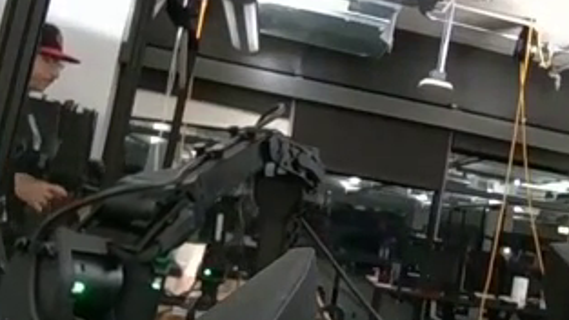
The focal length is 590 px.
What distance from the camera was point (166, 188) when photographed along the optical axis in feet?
1.767

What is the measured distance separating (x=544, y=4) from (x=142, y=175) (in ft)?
13.046

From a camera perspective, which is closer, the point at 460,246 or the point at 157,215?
the point at 157,215

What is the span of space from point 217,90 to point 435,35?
181.5 cm

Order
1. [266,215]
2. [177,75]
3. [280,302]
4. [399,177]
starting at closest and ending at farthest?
[280,302]
[266,215]
[177,75]
[399,177]

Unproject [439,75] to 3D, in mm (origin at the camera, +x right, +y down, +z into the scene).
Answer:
(1258, -688, 4664)

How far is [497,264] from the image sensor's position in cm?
443.6

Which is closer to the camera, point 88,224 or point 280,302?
point 280,302

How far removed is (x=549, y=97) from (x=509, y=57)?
0.475 metres

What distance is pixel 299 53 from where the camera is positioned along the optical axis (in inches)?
189.42

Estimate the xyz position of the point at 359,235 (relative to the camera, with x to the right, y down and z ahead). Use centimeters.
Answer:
(59.1, 58.4, 454.5)

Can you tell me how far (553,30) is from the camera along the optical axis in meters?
4.167

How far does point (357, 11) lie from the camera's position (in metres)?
4.217

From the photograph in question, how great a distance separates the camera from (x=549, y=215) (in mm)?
4493

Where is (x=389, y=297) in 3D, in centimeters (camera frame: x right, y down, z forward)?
(85.1, 109.7, 463.1)

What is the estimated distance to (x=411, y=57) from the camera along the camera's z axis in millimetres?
4761

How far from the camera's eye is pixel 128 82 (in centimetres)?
373.2

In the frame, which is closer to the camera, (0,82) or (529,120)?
(0,82)

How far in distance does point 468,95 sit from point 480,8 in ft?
2.752

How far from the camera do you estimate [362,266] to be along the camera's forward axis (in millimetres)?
4503

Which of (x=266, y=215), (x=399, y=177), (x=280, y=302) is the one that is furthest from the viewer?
(x=399, y=177)

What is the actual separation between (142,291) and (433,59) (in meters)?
4.539

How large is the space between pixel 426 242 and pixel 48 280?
428.0 cm
